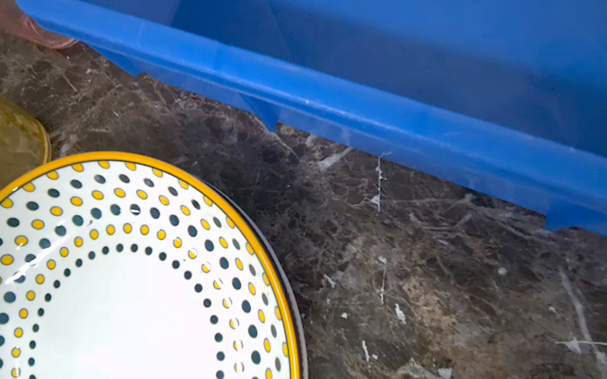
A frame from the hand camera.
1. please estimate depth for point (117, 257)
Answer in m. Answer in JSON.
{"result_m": 0.217}
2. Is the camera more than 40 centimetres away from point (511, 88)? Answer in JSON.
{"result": false}
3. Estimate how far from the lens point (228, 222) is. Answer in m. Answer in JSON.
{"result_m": 0.187}
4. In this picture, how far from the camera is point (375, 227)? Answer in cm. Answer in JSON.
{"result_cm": 22.4}
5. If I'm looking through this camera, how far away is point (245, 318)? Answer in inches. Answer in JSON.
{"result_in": 7.9}
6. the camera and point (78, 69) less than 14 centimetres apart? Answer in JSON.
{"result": false}
